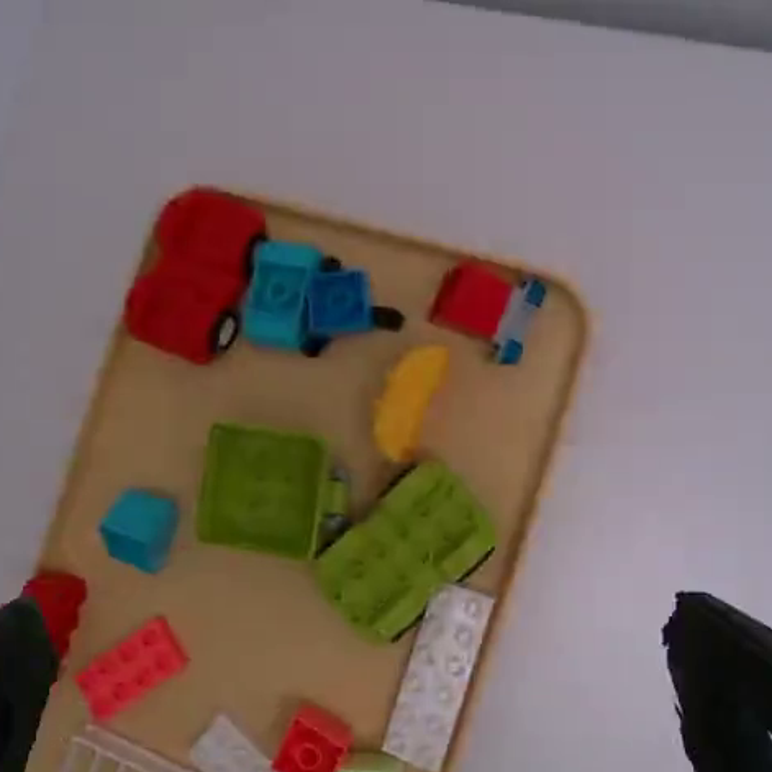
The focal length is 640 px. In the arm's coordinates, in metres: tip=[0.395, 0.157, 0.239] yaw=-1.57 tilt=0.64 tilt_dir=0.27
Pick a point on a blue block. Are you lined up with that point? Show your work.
Blue block: pixel (138, 528)
Where the gripper would land if lowered vertically: (453, 539)
Gap right in the image ≈ -0.173 m
Gap up in the image ≈ 0.006 m
Image right, in the arm's axes = (cos(yaw), sin(yaw)) = (cos(-1.57), sin(-1.57)) = (0.001, -1.000)
Image up, in the arm's axes = (-sin(yaw), cos(yaw)) = (1.000, 0.001)
Move = gap right · image right + gap up · image up = -0.173 · (0.001, -1.000) + 0.006 · (1.000, 0.001) = (0.006, 0.173) m
Goal = tip + move = (0.395, 0.157) + (0.006, 0.173) = (0.401, 0.330) m
Length of the move = √(0.006² + 0.173²) = 0.173 m
Lined up (within 0.02 m)? 0.173 ≥ 0.02, so no
